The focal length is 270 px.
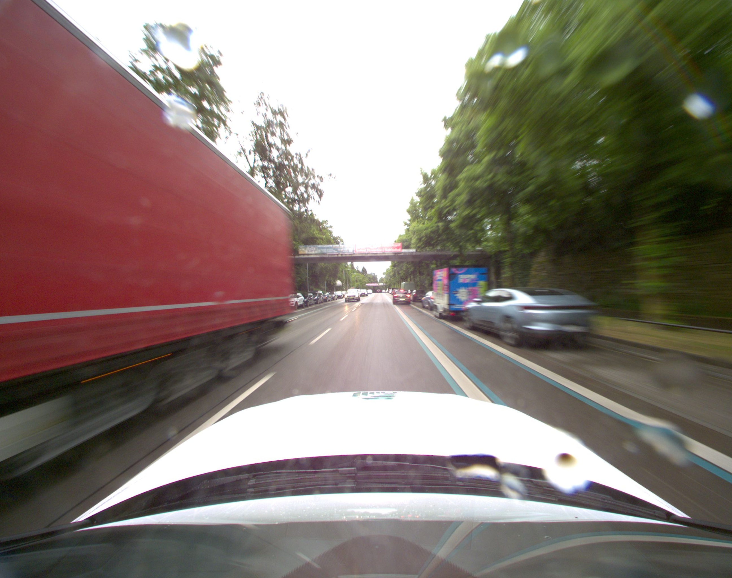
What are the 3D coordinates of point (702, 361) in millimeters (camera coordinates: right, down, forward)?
(6100, 1356, 5040)

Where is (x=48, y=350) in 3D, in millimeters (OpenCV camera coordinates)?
(-2540, 491, 2158)

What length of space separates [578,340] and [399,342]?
4618 mm

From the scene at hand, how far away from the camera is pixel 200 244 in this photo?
163 inches

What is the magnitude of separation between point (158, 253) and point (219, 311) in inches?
56.4

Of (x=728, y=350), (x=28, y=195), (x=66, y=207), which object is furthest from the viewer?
(x=728, y=350)

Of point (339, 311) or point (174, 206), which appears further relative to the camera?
point (339, 311)

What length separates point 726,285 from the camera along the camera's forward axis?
974 centimetres

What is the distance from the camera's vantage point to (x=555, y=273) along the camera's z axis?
19.5 m

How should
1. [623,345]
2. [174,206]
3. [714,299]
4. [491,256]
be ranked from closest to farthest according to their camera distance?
[174,206], [623,345], [714,299], [491,256]

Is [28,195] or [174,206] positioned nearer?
[28,195]

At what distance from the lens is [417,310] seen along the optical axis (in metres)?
18.7

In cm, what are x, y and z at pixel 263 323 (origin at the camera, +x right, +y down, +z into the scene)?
(-241, 79, 611)

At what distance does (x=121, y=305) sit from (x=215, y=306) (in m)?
1.57

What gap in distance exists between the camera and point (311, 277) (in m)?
46.1

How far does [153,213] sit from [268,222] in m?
3.61

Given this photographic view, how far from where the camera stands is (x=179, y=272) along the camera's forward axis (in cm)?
360

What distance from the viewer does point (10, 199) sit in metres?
1.99

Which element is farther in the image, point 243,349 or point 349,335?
point 349,335

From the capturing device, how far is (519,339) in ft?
22.8

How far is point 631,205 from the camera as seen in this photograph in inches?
530

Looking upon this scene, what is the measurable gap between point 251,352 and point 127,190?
12.2 ft

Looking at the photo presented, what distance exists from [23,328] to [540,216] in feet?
63.0
